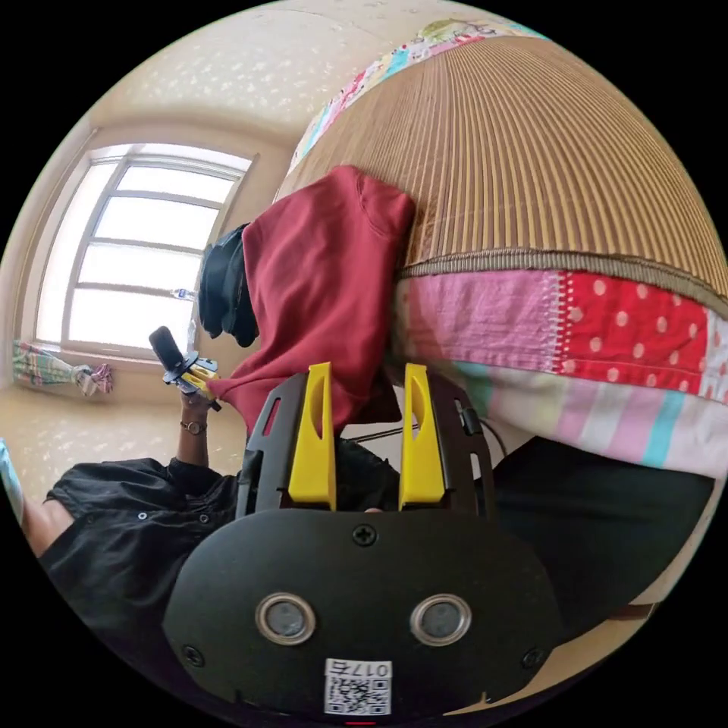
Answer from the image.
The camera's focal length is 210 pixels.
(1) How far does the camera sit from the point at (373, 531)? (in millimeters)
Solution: 46 mm
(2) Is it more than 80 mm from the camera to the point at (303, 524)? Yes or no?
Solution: no
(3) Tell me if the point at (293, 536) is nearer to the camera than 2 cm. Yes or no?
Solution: no
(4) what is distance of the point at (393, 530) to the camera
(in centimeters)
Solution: 4.6 cm
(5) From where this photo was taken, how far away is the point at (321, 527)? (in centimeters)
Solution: 4.6 cm
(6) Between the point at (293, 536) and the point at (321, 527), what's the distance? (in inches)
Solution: 0.3 in
